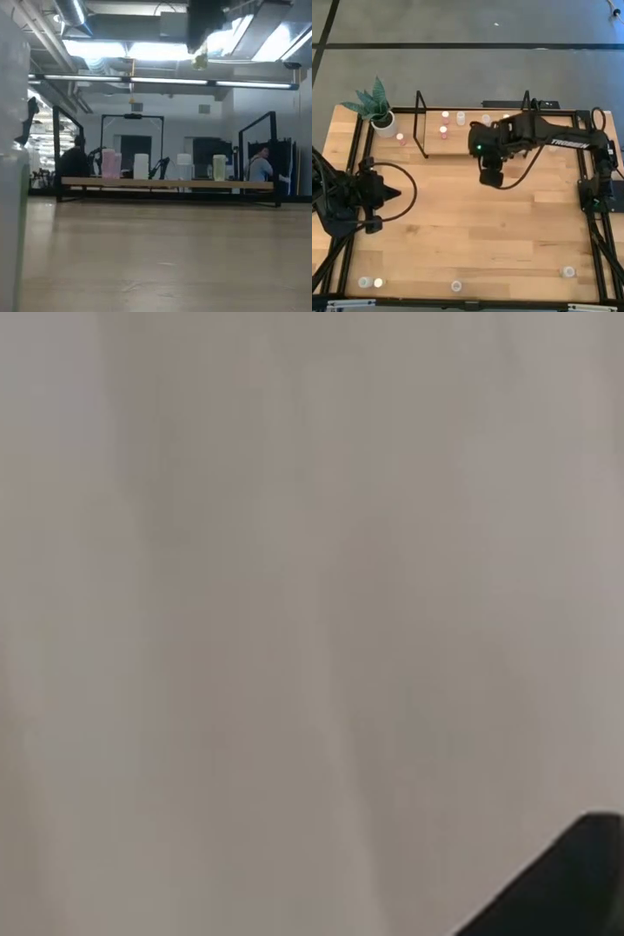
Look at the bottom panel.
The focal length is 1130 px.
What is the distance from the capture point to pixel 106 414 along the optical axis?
1.167 feet

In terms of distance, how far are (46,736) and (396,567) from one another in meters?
0.114

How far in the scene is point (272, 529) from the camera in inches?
13.70

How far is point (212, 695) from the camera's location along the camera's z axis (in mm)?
350

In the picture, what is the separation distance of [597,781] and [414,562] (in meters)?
0.087

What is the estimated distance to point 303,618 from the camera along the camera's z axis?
346 millimetres

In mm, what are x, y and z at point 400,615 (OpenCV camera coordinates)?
(27, -3, 342)

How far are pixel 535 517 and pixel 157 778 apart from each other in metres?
0.136

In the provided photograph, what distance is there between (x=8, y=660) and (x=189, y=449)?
3.19 inches

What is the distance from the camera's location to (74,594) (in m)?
0.356

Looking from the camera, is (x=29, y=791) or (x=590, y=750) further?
(x=29, y=791)

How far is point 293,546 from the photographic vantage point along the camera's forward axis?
1.139 feet

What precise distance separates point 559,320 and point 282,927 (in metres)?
0.201

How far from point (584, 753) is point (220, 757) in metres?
0.109

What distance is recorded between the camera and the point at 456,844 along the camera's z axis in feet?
1.110

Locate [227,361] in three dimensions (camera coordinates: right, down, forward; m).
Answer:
(-0.023, -0.077, 0.351)

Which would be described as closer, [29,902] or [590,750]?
[590,750]

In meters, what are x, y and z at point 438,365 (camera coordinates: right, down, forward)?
(0.038, -0.077, 0.342)

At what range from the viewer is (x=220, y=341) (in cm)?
35.1

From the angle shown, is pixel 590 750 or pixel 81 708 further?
pixel 81 708

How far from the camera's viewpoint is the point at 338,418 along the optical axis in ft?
1.135
